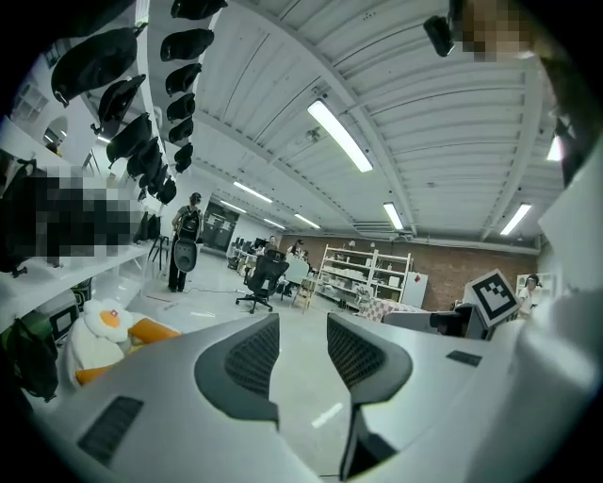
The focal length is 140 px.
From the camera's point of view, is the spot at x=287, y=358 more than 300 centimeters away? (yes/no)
No.
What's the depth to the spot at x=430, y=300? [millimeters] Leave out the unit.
2912
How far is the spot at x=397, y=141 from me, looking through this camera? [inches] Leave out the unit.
61.0
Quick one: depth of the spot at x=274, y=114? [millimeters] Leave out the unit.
1681
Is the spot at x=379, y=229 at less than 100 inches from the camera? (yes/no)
No.
